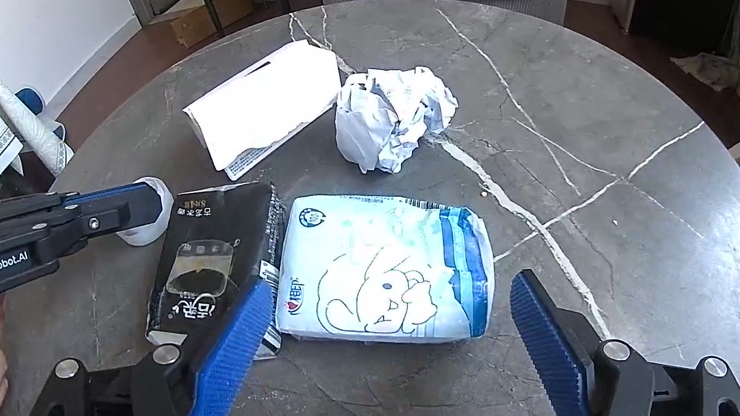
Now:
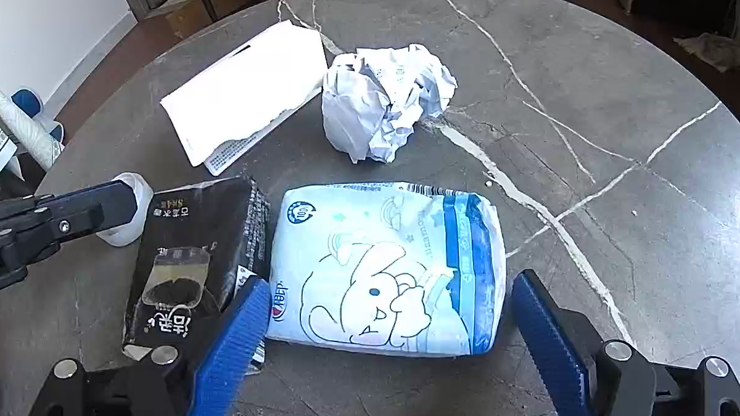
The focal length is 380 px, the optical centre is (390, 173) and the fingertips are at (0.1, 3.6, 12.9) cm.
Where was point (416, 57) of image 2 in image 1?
[422, 78]
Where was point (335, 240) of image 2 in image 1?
[348, 241]
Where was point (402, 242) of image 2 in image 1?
[405, 246]
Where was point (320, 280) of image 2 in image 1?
[336, 277]
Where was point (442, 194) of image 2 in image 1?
[437, 208]
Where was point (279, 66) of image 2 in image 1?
[296, 82]
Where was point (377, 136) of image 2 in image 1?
[386, 149]
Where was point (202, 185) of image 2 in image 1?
[224, 188]
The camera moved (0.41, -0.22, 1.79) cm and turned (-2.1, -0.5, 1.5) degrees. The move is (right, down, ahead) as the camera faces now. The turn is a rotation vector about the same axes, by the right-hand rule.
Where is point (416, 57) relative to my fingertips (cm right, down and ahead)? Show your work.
Same point in image 1: (422, 78)
Lens distortion: small
Without the rotation = (422, 78) rotated by (2.1, 0.5, -1.5) degrees = (423, 62)
Shift in x = 423 - 416 = 7 px, too small to triangulate
Estimated depth ≈ 15.7 cm
Right of the camera ≈ 1.1 cm
Down from the camera ≈ -5.0 cm
From the fingertips = (right, down, depth) - fingertips = (1.1, -5.0, 15.7) - (0.1, 3.6, 12.9) = (1.0, -8.6, 2.8) cm
Between the fingers? no
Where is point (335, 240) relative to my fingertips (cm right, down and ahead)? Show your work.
Same point in image 1: (348, 241)
Lens distortion: small
Without the rotation = (348, 241) rotated by (2.1, 0.5, -1.5) degrees = (353, 228)
Shift in x = 353 - 335 = 18 px
Pixels from centre = 353 - 390 = -37 px
Depth = (focal length · move right - pixels from centre · move ahead) / shift = (380 · 0.41 - (-37) · 1.79) / 18 = (155.8 - (-66.23)) / 18 = 222.03 / 18 = 12.3 cm
Right of the camera = (x - centre x) · depth / focal length = (335 - 390) · 12.3 / 380 = -1.8 cm
Down from the camera = (y - centre y) · depth / focal length = (240 - 173) · 12.3 / 380 = 2.2 cm
From the fingertips = (right, down, depth) - fingertips = (-1.8, 2.2, 12.3) - (0.1, 3.6, 12.9) = (-1.9, -1.4, -0.6) cm
Between the fingers? maybe
